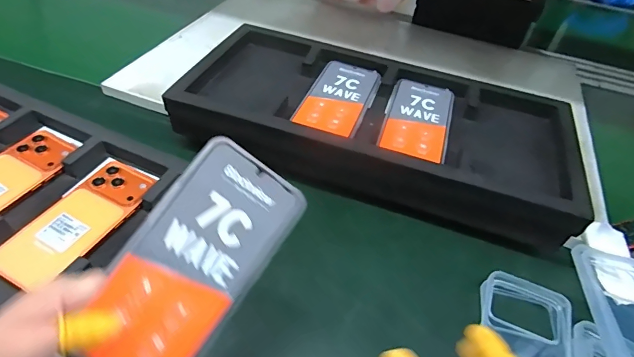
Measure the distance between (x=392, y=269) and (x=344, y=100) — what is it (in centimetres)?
22.0

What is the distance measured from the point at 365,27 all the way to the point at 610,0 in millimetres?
724

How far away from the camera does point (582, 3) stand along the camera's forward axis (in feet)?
3.590

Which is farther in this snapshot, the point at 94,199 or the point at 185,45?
the point at 185,45

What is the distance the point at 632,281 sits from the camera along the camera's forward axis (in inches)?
16.92

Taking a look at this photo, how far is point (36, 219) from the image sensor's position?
0.421 metres

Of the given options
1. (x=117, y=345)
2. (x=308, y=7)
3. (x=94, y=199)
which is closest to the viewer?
(x=117, y=345)

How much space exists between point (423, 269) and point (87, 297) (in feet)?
1.034

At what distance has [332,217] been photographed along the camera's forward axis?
444 mm

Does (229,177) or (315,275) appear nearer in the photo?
(229,177)

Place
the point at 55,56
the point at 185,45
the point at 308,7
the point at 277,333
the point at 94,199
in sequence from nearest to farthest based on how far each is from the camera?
the point at 277,333, the point at 94,199, the point at 185,45, the point at 308,7, the point at 55,56

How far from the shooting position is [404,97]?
52.9cm

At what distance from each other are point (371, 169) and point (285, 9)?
0.526 meters

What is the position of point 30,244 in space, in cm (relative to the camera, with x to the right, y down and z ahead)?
(-29.1, 6.6, 40.7)

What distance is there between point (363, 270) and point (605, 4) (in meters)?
1.130

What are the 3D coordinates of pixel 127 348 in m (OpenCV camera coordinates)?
(-0.120, 0.108, 0.254)

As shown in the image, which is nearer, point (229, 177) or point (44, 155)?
point (229, 177)

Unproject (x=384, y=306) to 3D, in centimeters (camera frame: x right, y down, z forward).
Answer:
(6.7, 12.7, 39.9)

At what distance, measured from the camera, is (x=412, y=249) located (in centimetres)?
44.8

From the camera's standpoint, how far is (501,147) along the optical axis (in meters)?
0.499

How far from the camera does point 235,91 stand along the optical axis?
52.0 cm

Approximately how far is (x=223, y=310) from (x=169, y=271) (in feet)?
0.144

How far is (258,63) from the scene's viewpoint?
0.592 metres
